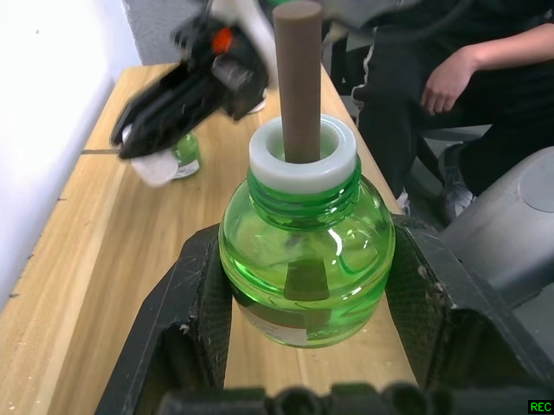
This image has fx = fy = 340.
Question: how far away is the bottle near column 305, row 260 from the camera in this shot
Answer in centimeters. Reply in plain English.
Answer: It's 7.0 cm away.

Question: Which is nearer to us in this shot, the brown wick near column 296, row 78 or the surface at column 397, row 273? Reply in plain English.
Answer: Pretty sure it's the brown wick near column 296, row 78.

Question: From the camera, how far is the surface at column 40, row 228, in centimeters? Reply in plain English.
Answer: Estimated at 28.3 cm.

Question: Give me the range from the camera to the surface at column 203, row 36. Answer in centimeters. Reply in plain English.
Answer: 18.5 cm.

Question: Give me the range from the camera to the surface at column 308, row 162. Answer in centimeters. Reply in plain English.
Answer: It's 6.8 cm away.

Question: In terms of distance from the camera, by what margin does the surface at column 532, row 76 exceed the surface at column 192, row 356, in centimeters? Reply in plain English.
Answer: The surface at column 532, row 76 is 73.6 cm farther back.

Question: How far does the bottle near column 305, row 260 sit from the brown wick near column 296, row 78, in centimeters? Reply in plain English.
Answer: It's about 3.5 cm.

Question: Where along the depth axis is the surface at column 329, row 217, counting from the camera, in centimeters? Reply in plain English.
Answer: 6.8 cm.

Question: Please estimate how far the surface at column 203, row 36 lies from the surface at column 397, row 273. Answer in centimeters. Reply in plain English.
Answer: About 16.5 cm.

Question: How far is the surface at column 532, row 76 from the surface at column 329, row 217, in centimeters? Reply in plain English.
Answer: Around 99.2 cm.

